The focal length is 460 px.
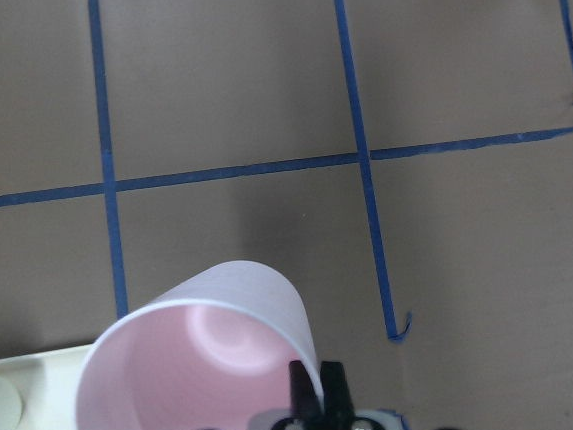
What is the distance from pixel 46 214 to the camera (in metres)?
0.413

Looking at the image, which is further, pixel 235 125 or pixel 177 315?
pixel 235 125

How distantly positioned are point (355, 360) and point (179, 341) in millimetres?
258

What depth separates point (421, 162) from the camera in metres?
0.460

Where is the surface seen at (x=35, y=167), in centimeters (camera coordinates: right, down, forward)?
(-22.5, -4.3, 41.7)

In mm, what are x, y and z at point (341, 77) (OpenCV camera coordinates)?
(54, -136, 462)

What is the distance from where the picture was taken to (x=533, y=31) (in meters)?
0.494

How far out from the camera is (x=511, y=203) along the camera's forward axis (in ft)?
1.527

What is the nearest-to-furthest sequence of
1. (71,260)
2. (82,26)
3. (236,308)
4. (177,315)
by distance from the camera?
1. (236,308)
2. (177,315)
3. (71,260)
4. (82,26)

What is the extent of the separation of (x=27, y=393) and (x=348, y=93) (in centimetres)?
39.7

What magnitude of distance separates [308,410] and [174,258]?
0.316 meters

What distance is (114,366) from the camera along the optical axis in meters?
0.164

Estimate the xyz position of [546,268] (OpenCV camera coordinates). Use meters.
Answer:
(0.259, 0.053, 0.461)

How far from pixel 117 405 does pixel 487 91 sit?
45.7 centimetres

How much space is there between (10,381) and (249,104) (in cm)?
32.2

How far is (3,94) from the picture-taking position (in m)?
0.422

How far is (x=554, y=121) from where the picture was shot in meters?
0.484

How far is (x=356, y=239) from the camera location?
44.2 centimetres

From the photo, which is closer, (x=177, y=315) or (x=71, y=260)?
(x=177, y=315)

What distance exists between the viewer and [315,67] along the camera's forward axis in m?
0.460

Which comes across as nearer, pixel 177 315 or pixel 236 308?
pixel 236 308

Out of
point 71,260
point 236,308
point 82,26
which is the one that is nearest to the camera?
point 236,308
